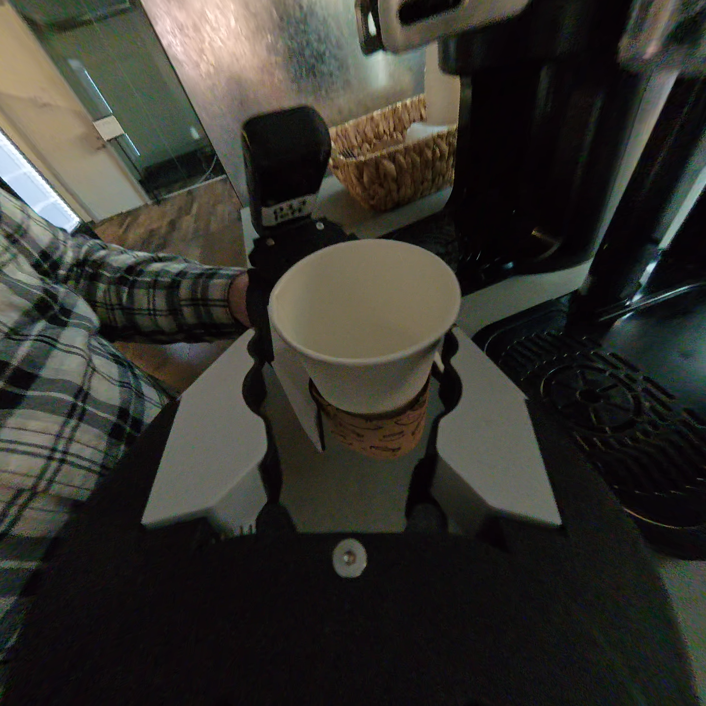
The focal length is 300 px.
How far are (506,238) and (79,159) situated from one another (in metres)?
6.15

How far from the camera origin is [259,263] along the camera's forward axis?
0.21m

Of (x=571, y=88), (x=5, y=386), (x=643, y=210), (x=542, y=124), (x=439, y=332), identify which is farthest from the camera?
(x=542, y=124)

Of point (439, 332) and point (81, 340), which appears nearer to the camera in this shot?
point (439, 332)

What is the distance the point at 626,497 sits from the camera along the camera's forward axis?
0.18 m

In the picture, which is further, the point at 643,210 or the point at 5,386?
the point at 643,210

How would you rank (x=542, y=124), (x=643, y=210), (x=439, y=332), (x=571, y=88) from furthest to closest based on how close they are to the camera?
(x=542, y=124), (x=571, y=88), (x=643, y=210), (x=439, y=332)

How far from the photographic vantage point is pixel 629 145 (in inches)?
10.66

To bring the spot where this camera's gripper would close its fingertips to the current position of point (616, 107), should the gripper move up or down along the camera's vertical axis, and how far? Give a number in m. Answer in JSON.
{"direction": "up", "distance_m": 0.191}

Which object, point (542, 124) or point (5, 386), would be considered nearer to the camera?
point (5, 386)

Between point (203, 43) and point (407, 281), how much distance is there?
79.4 centimetres

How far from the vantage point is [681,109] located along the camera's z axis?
0.17m

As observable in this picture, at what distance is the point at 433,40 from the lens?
0.23 m

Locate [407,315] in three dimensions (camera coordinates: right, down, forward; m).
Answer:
(0.028, -0.019, 0.153)

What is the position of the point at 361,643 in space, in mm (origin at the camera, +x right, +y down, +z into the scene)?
(1, 40, 41)

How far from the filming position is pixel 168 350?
7.176 ft

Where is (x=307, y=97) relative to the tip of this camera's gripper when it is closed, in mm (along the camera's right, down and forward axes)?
(-107, -585, 542)

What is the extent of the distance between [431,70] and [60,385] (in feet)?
2.33

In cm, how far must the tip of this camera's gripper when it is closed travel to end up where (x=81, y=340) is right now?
20.7

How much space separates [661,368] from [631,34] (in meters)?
0.23

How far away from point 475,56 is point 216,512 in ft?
1.23

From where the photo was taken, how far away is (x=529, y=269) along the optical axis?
0.35m

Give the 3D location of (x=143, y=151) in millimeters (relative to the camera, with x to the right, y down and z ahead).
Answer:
(-3192, -3074, 4515)

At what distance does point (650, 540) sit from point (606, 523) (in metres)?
0.17

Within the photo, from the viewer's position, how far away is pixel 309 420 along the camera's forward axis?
183 millimetres

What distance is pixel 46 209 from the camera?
3.90m

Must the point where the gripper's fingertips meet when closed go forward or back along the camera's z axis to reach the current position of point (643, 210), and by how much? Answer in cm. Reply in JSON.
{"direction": "forward", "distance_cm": 5.9}
